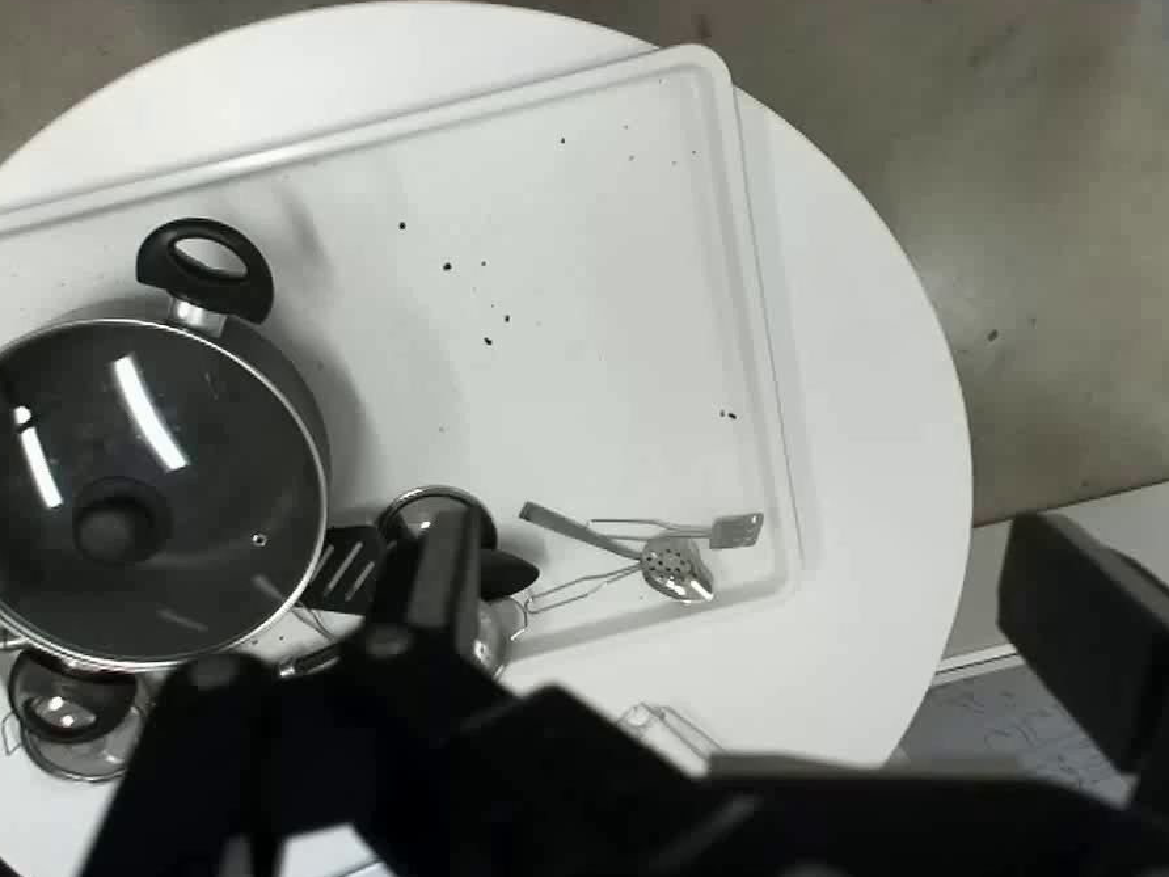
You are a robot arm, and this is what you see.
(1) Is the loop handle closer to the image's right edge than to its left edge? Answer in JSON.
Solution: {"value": "no"}
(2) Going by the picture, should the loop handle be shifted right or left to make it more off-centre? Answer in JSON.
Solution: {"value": "left"}
